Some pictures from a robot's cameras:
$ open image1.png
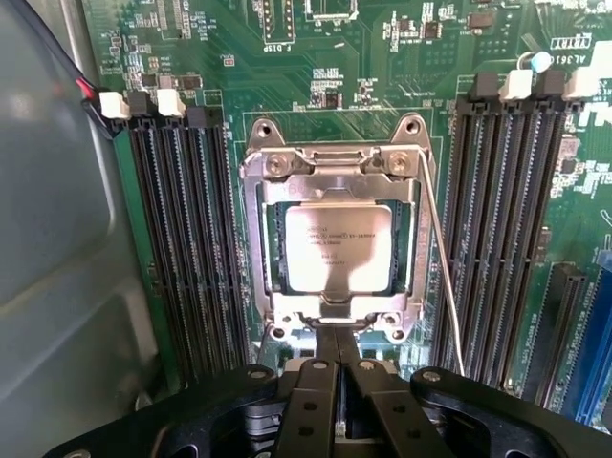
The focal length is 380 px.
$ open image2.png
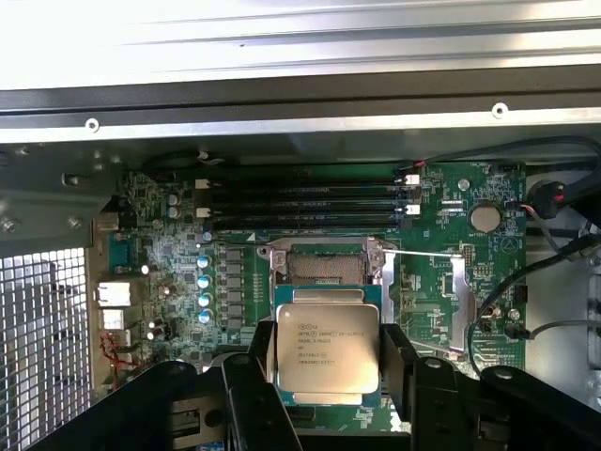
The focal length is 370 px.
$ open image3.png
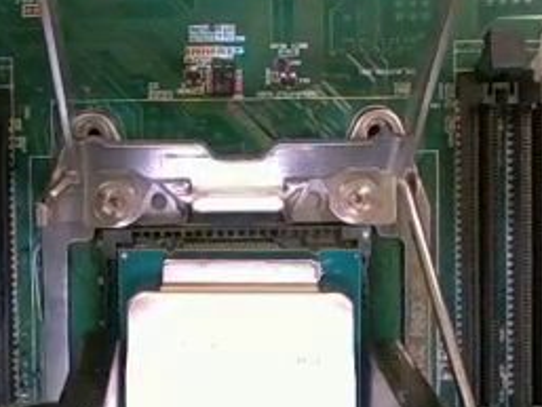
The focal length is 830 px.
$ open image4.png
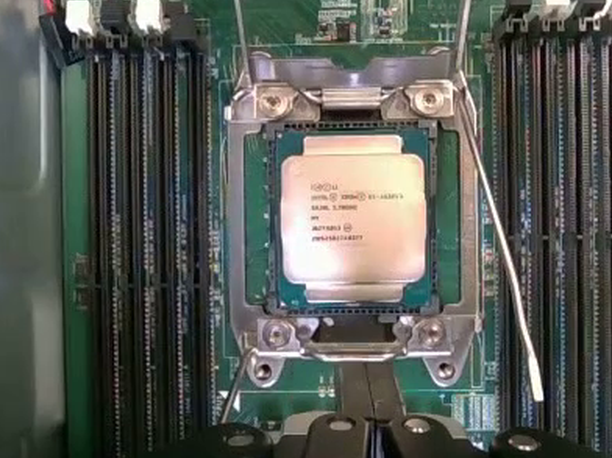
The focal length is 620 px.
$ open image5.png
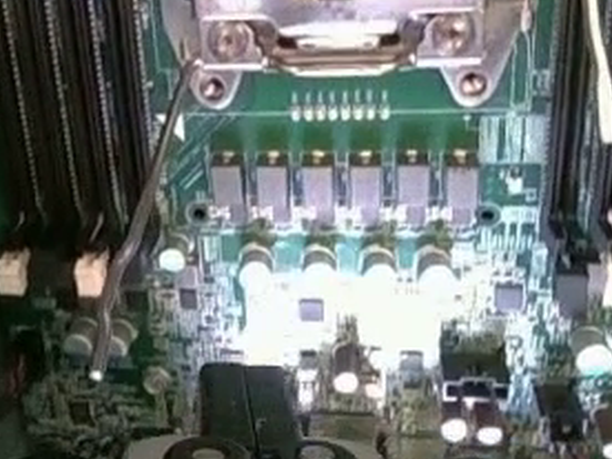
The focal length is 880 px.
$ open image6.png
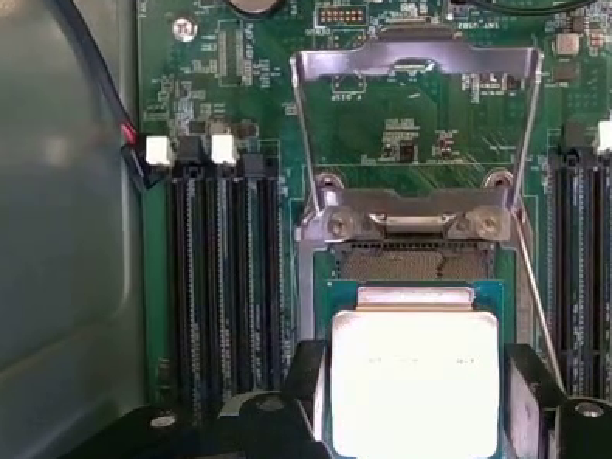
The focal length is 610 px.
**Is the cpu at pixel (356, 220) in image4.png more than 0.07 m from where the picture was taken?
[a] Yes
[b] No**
a

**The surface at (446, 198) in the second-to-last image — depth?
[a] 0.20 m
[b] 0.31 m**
a

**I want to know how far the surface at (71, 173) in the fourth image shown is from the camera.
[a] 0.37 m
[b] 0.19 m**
b

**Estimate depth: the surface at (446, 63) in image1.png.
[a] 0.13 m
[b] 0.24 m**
a

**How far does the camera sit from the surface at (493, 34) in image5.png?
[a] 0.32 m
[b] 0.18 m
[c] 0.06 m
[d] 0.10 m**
b

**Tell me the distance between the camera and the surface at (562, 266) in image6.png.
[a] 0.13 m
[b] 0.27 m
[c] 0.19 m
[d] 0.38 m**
c

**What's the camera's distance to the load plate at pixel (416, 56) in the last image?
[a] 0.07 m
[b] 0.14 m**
b

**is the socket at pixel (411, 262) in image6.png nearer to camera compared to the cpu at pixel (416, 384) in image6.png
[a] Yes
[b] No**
b

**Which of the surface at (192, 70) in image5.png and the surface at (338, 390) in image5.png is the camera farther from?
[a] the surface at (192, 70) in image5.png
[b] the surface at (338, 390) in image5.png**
b

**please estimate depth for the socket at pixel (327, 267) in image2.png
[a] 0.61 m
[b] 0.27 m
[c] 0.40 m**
b

